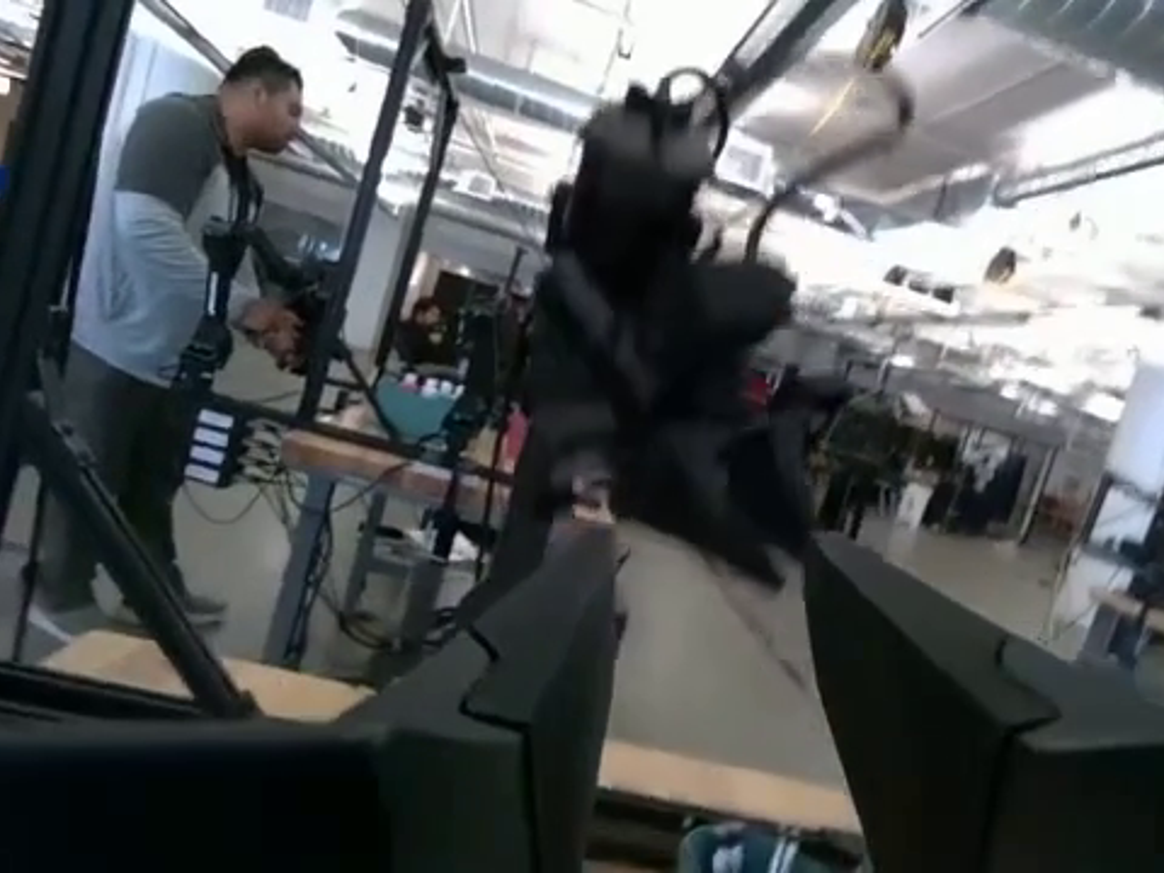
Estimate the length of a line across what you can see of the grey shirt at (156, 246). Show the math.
Physical size ~ 72.6 cm
Endpoints: (132, 374), (185, 95)
Apparent size = sqrt((185 - 132)**2 + (374 - 95)**2) = 284 px
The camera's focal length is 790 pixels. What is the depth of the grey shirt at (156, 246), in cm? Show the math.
Depth = focal length * physical size / apparent size = 790 * 72.6 / 284 = 202.0 cm
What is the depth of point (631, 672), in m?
3.20
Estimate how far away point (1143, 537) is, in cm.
377.3
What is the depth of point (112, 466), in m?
1.99
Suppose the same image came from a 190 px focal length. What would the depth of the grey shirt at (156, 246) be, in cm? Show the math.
Depth = focal length * physical size / apparent size = 190 * 72.6 / 284 = 48.6 cm
